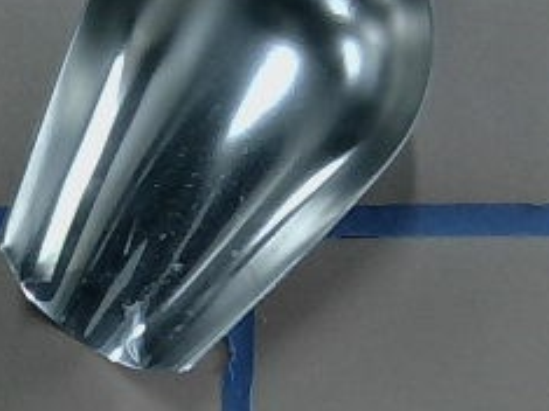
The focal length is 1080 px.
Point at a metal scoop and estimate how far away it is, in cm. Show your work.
Position in the image: (218, 117)
Edges: (87, 9), (410, 133)
Size in pixels = sqrt((410 - 87)^2 + (133 - 9)^2) = 346 px
Real size: about 9.6 cm
Depth = focal length * real size / size in pixels = 1080 * 9.6 / 346 = 30.0 cm
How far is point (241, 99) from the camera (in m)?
0.312
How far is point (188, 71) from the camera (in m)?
0.312
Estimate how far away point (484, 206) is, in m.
0.329
